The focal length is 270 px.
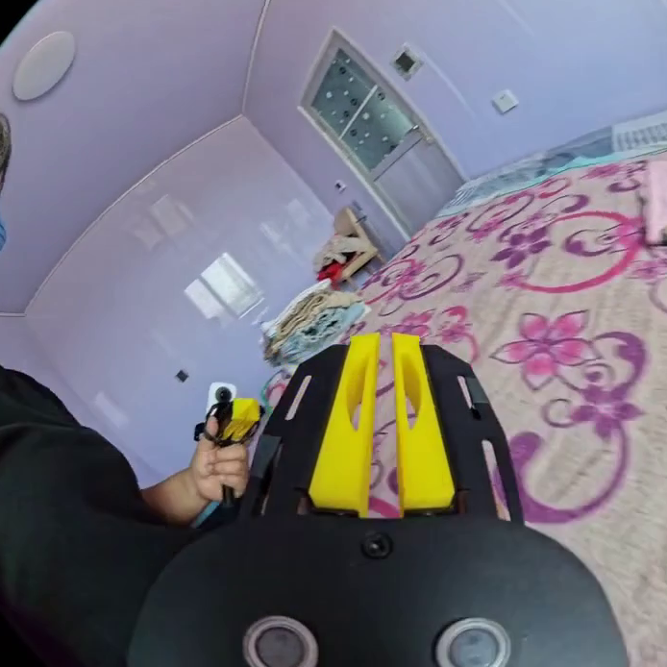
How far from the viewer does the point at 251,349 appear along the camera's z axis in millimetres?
2710

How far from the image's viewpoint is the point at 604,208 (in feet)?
1.02

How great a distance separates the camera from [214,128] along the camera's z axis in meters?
2.43

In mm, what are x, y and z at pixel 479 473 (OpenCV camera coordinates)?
(36, 37, 58)

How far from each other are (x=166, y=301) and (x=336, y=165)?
204.6cm

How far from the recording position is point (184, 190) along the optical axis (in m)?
2.43

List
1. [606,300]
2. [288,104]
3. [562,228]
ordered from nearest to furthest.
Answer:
[606,300], [562,228], [288,104]

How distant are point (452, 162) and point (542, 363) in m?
1.69

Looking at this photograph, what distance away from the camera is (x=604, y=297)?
22.2cm

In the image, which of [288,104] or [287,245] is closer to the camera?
[288,104]

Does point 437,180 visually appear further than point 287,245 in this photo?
No

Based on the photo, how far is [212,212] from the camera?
2550 millimetres

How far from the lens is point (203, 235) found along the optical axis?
2533mm

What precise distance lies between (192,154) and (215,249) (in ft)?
3.81

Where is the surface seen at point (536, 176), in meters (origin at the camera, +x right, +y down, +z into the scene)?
(0.715, -0.591, 0.705)

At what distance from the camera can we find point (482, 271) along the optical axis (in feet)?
1.67

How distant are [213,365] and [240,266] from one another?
1013 millimetres

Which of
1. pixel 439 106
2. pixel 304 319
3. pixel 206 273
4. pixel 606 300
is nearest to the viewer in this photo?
pixel 606 300

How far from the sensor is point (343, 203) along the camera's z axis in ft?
8.46

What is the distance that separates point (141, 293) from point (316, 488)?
9.858 ft

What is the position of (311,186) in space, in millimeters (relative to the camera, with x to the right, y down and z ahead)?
(-286, -1609, 2774)

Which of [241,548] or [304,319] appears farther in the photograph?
[304,319]

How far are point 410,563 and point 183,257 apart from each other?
9.807 ft
